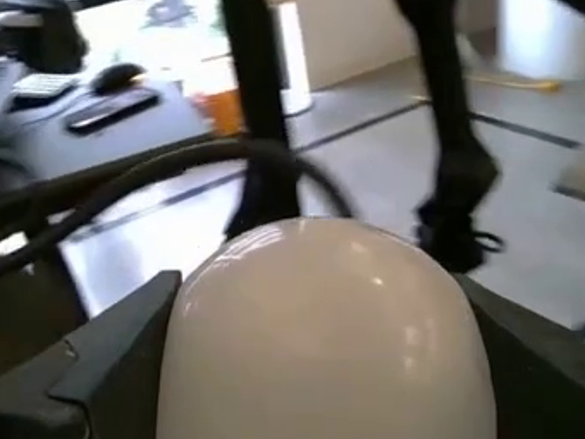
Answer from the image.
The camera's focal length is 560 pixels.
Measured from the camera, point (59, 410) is 5.8 cm away.
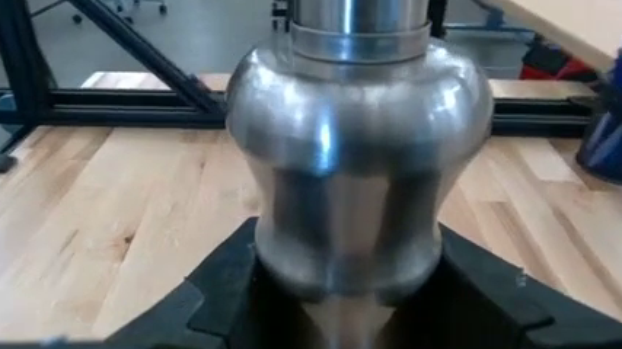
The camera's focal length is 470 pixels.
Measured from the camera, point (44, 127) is 58.2 cm away.
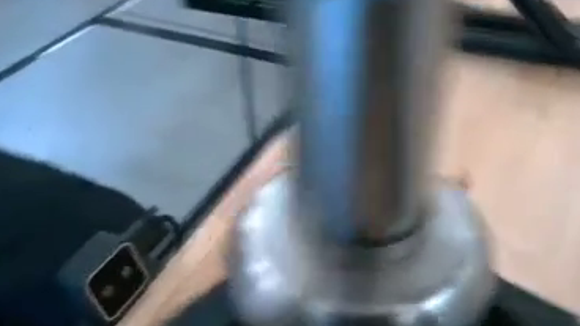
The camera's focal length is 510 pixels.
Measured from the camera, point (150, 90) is 214.6 cm away.
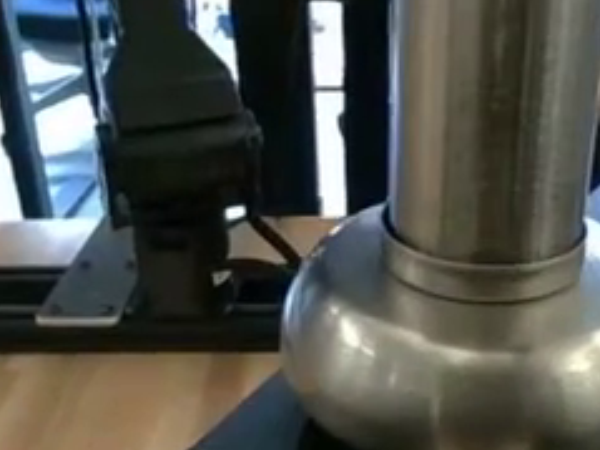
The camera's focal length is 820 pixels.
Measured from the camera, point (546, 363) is 7.3 cm away.
